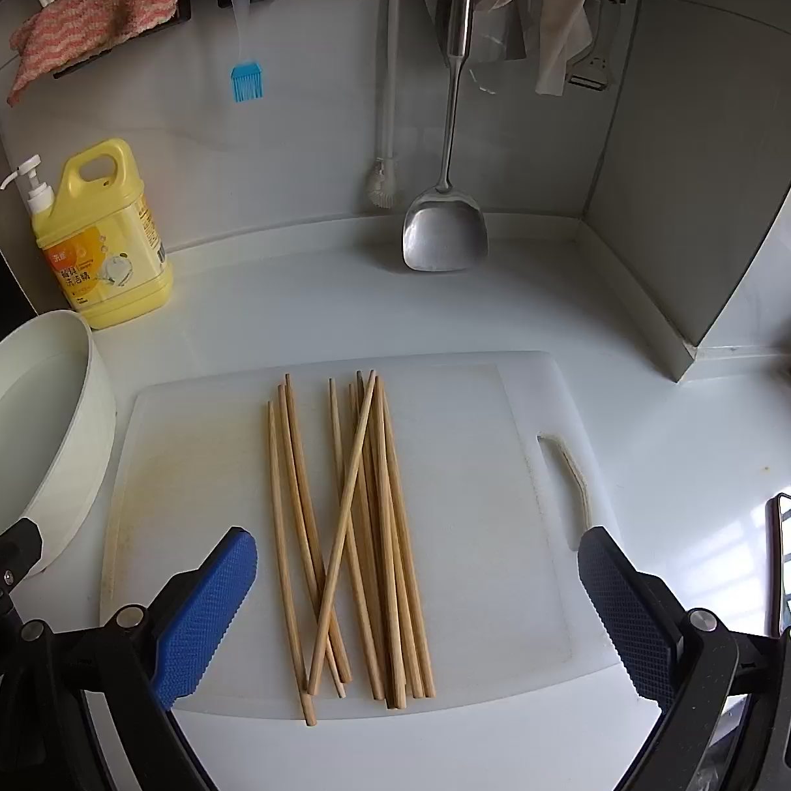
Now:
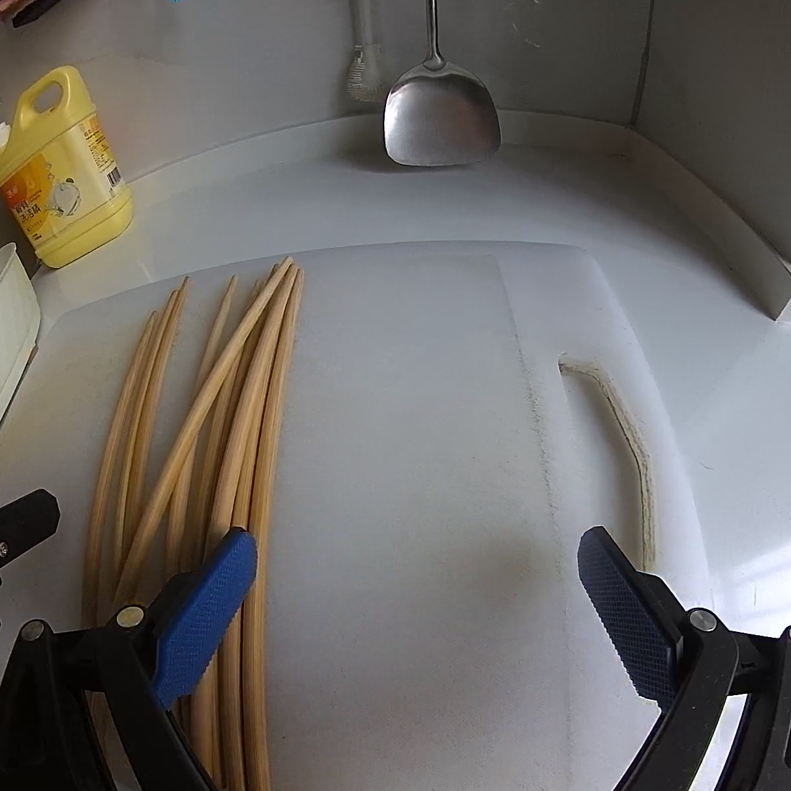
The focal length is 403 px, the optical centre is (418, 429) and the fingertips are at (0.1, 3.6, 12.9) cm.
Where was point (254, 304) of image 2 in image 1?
[365, 407]
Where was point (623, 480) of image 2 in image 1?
[573, 501]
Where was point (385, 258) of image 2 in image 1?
[429, 366]
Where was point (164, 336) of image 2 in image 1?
[290, 422]
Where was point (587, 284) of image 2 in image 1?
[552, 381]
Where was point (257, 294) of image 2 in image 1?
[363, 399]
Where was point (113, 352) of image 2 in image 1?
[238, 431]
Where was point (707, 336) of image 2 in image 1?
[625, 403]
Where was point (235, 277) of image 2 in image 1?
[331, 380]
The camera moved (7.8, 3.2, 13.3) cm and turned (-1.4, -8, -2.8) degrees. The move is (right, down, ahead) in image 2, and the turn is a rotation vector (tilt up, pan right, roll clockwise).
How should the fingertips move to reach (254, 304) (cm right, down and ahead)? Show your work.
In image 1: (365, 407)
Lens distortion: too large to triangulate
Depth ≈ 16.6 cm
Right of the camera ≈ -7.5 cm
Down from the camera ≈ -5.7 cm
From the fingertips = (right, down, depth) - fingertips = (-7.5, -5.7, 16.6) - (0.1, 3.6, 12.9) = (-7.6, -9.3, 3.7) cm
Between the fingers? no
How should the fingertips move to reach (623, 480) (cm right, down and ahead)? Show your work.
In image 1: (573, 501)
Lens distortion: too large to triangulate
Depth ≈ 13.7 cm
Right of the camera ≈ 7.7 cm
Down from the camera ≈ 1.9 cm
From the fingertips = (right, down, depth) - fingertips = (7.7, 1.9, 13.7) - (0.1, 3.6, 12.9) = (7.6, -1.7, 0.8) cm
Between the fingers? no
